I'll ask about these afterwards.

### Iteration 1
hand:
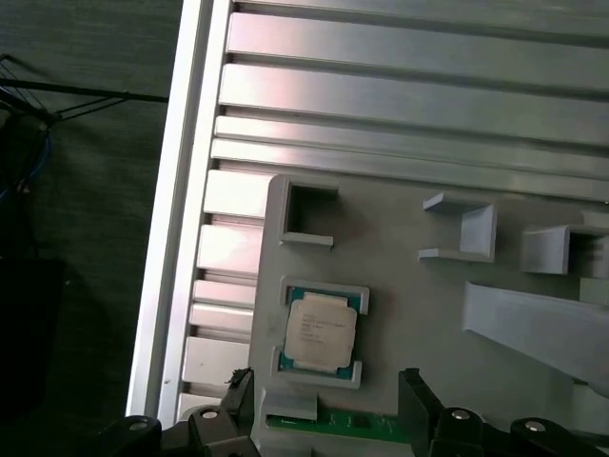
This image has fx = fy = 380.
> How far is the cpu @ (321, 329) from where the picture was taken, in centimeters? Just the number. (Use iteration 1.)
24

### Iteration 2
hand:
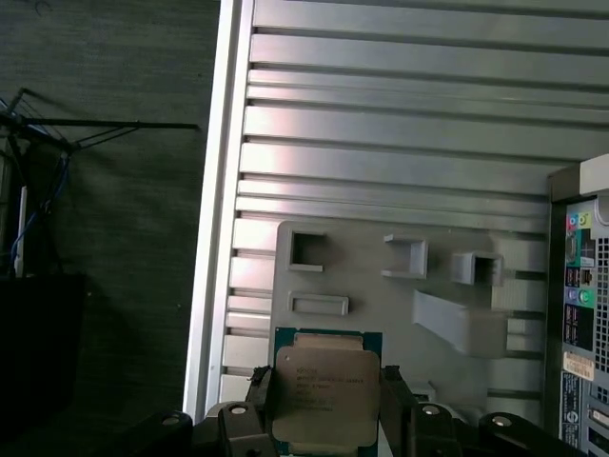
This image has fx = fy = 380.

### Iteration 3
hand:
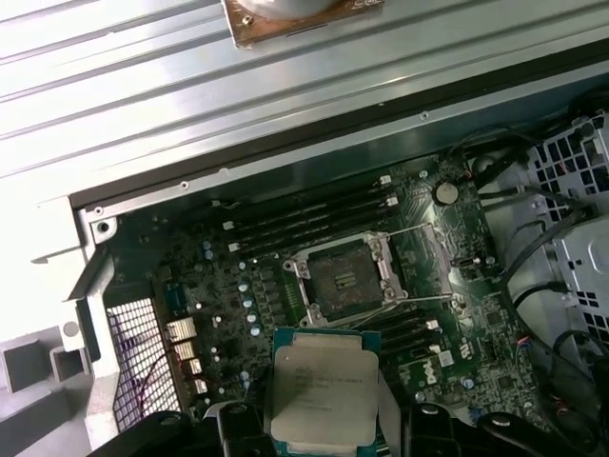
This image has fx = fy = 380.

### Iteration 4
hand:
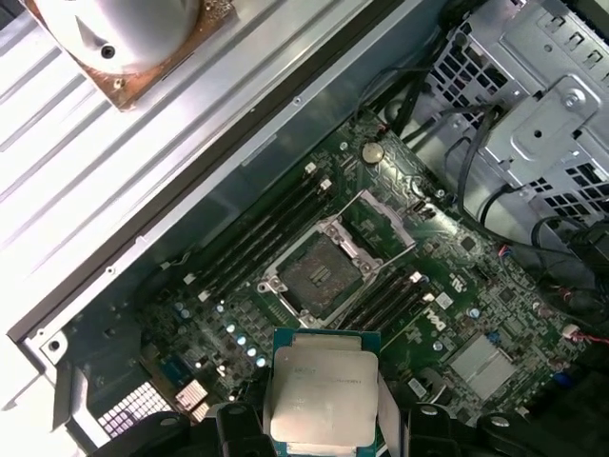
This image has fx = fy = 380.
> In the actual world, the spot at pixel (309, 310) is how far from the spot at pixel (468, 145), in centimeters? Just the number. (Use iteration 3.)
22
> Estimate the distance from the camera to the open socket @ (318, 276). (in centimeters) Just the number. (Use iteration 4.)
35
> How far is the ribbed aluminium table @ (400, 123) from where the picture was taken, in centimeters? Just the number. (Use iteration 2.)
39
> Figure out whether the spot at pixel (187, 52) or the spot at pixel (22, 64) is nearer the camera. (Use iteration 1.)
spot at pixel (187, 52)
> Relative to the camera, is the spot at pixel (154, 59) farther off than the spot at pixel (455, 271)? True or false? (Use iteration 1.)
true
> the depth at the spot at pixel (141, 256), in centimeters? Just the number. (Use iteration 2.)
123
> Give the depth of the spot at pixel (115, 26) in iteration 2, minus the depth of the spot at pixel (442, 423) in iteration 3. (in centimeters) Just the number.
120
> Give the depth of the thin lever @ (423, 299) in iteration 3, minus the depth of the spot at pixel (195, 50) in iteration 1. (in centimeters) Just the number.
7
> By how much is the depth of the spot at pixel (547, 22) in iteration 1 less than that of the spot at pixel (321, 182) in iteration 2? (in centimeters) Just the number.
12
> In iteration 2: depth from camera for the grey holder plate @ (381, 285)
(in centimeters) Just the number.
38
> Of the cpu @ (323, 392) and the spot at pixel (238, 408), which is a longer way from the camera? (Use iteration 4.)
cpu @ (323, 392)
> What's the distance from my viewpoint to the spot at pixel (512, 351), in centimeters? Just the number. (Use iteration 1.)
25
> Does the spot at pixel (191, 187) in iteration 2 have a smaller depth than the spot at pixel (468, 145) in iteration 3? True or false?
false
